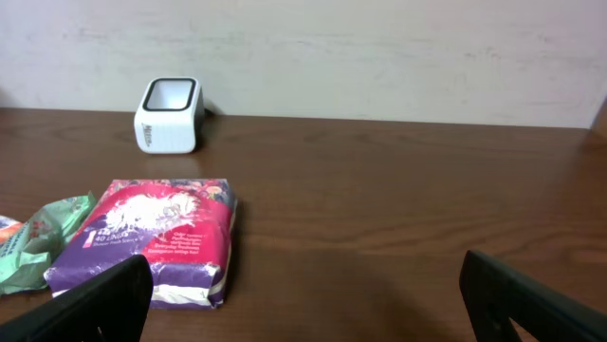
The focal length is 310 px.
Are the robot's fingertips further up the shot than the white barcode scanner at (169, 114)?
no
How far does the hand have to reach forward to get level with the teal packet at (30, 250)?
around 12.7 centimetres
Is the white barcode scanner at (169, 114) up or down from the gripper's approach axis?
down
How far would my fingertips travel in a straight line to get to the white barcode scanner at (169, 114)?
around 42.1 centimetres
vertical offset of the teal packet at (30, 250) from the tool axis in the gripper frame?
down: 9.3 centimetres
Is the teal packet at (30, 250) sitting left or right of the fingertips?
left
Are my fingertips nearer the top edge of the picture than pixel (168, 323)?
yes
